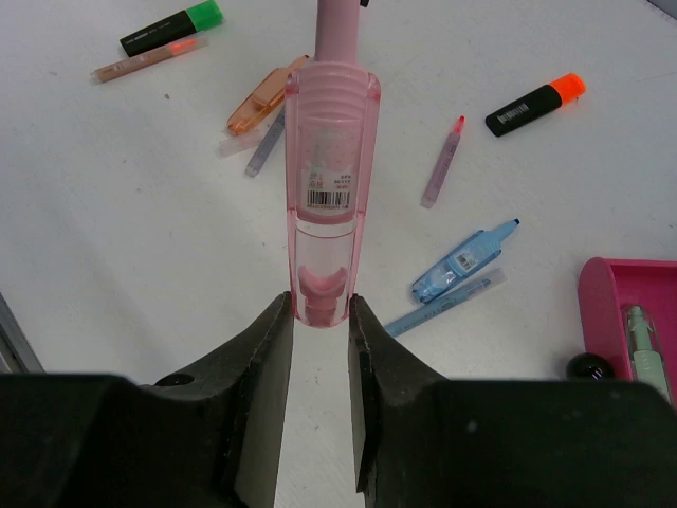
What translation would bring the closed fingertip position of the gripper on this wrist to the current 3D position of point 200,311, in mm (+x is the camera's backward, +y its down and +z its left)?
(-180, 24, 104)

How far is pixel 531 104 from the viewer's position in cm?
39.3

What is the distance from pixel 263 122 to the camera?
0.394m

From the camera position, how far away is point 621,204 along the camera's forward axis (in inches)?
14.72

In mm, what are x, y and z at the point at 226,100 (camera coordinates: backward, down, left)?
(-403, -156, 109)

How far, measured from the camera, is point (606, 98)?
0.417 m

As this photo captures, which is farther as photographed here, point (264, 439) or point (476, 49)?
point (476, 49)

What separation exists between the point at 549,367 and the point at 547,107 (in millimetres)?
244

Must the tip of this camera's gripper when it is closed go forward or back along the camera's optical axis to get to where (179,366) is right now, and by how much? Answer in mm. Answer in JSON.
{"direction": "forward", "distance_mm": 165}

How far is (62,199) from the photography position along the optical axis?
361 millimetres

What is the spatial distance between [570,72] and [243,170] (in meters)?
0.352

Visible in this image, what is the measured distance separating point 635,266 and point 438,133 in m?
0.199

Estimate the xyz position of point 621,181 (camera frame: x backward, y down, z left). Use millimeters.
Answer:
(-383, -74, -264)

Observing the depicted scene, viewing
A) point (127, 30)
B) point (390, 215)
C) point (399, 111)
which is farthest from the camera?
point (127, 30)

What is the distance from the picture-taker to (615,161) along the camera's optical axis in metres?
0.390

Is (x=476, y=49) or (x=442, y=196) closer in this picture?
(x=442, y=196)

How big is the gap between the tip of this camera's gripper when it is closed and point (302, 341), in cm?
18.2

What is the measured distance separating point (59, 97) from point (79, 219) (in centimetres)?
13.9

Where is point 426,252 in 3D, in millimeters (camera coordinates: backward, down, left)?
(-353, -7, -75)

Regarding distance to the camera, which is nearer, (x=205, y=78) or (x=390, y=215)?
(x=390, y=215)

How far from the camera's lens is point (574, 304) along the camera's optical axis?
0.340 meters

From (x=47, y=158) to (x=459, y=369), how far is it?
0.406m

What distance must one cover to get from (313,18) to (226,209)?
0.241 meters

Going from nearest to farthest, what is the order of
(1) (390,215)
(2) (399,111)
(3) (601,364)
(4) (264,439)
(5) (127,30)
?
(4) (264,439), (3) (601,364), (1) (390,215), (2) (399,111), (5) (127,30)

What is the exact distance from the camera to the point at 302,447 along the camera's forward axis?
0.297 metres

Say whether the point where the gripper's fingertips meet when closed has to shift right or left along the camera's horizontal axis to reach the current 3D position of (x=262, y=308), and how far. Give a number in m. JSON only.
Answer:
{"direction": "left", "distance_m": 0.055}

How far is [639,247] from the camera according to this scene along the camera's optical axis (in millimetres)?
360
